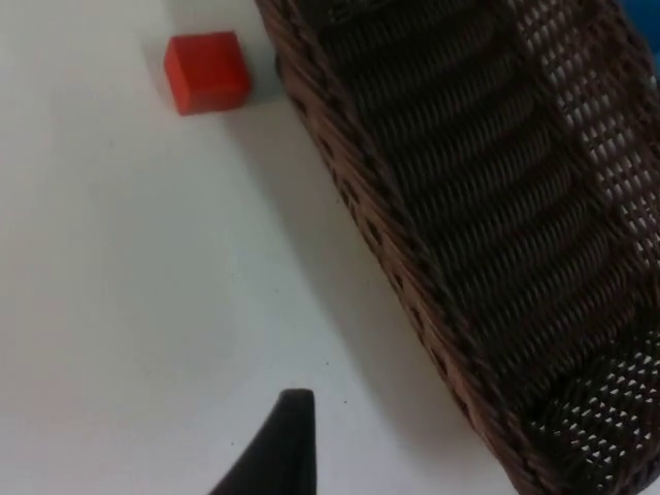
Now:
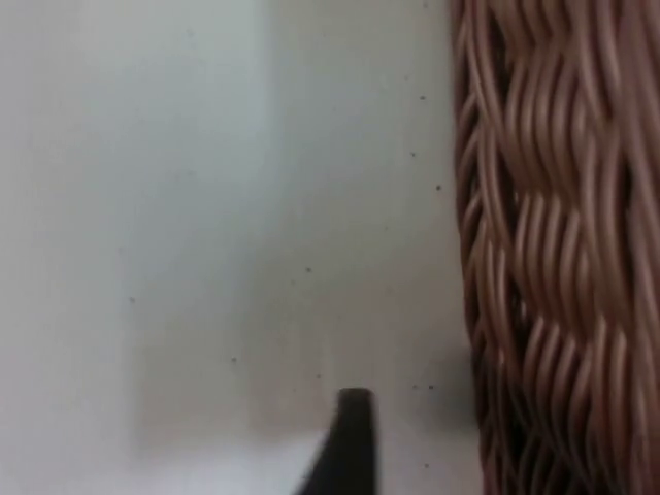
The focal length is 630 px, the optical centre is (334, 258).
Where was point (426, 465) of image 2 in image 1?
[384, 318]
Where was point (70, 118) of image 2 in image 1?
[202, 220]
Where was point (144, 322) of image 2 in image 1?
[247, 283]
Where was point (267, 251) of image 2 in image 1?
[283, 246]
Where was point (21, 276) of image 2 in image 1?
[203, 277]
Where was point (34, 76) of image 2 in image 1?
[187, 211]
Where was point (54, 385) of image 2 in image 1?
[224, 312]
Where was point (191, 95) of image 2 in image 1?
[237, 200]
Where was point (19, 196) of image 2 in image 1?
[194, 251]
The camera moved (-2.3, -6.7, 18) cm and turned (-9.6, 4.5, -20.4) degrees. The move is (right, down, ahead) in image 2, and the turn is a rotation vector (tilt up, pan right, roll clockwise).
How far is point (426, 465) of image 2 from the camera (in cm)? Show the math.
In image 1: (384, 318)
Lens distortion: small
Without the rotation = (384, 318) rotated by (9.6, -4.5, 20.4) degrees = (330, 219)
Shift in y = 219 − 465 = -246 px
Pixels from centre = 219 − 258 = -39 px
Depth = (focal length × move down − pixels from centre × move ahead) / shift = (630 × (-6.7) − (-39) × 18) / (-246) = (-4221 − (-702)) / (-246) = -3519 / (-246) = 14.3 cm
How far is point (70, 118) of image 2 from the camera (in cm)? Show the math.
In image 1: (202, 220)
Lens distortion: small
Without the rotation = (202, 220) rotated by (9.6, -4.5, 20.4) degrees = (187, 57)
Shift in x = 187 − 70 = 117 px
Pixels from centre = 187 − 334 = -147 px
Depth = (focal length × move right − pixels from centre × move ahead) / shift = (630 × (-2.3) − (-147) × 18) / 117 = (-1449 − (-2646)) / 117 = 1197 / 117 = 10.2 cm
